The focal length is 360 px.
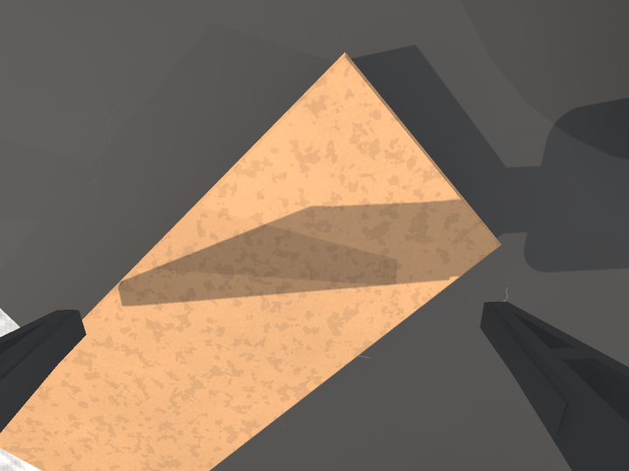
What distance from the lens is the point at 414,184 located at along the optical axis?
0.09 meters

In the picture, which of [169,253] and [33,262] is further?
[33,262]

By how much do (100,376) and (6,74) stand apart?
89 millimetres

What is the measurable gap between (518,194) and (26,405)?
0.547 feet

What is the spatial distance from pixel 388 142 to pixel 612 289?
10.9cm

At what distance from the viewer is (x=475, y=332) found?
13.6 cm

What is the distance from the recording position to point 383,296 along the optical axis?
102 millimetres

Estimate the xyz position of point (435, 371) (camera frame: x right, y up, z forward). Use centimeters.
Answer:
(4.7, -5.3, 14.2)

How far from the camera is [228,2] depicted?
9.5 centimetres

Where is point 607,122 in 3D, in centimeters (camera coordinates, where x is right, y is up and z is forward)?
(8.9, 3.5, 11.1)

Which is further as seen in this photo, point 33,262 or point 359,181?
point 33,262

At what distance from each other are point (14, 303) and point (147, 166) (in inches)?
2.73

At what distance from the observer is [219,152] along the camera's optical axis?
10.9cm

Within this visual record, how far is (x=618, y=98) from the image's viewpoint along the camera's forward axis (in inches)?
4.27

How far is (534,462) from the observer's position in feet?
0.53

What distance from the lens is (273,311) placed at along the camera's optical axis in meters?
0.10
